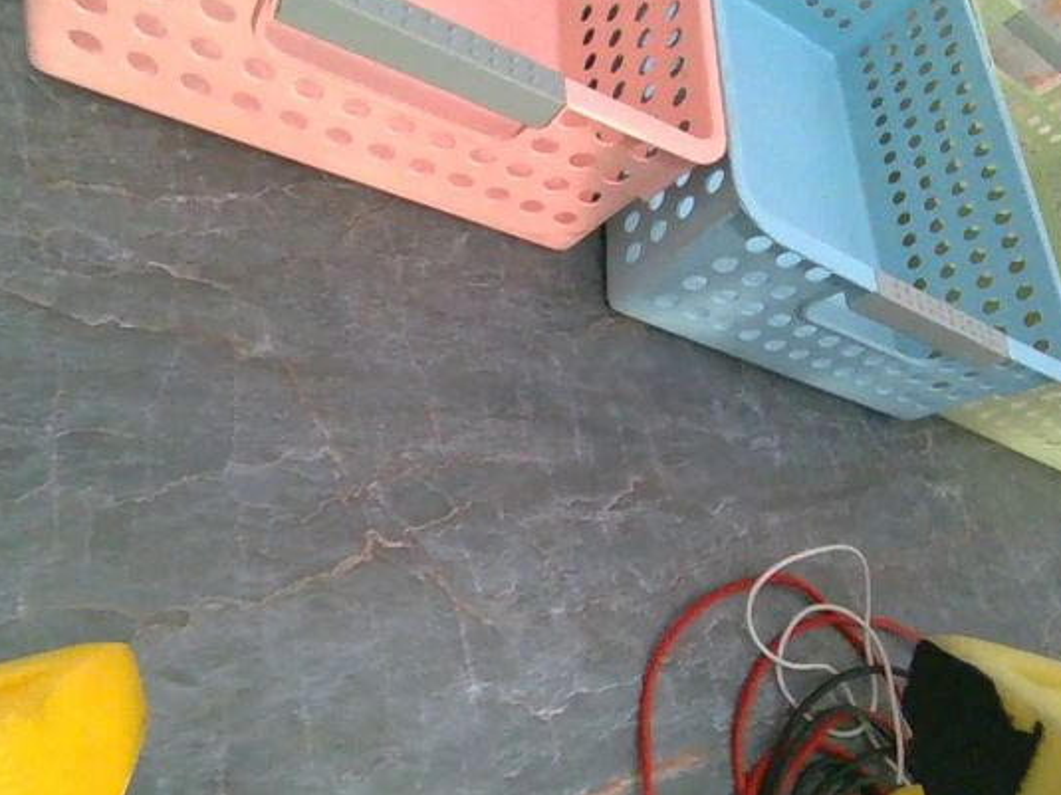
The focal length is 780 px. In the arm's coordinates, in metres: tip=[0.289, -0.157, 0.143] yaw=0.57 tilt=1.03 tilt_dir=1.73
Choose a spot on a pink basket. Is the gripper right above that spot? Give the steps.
Pink basket: at (566, 92)
Spot straight below the gripper: (234, 725)
Gap right in the picture ≈ 0.045 m
Gap up in the picture ≈ 0.163 m
Picture right, in the arm's axes = (cos(yaw), sin(yaw)) = (cos(0.57), sin(0.57)) = (0.842, 0.540)
Picture up, in the arm's axes = (-sin(yaw), cos(yaw)) = (-0.540, 0.842)
Move = gap right × picture right + gap up × picture up = 0.045 × (0.842, 0.540) + 0.163 × (-0.540, 0.842) = (-0.050, 0.162) m
New position = tip + move = (0.289, -0.157) + (-0.050, 0.162) = (0.239, 0.005) m
Distance to move = √((-0.050)² + 0.162²) = 0.170 m
Lined up (within 0.02 m)? 0.170 ≥ 0.02, so no
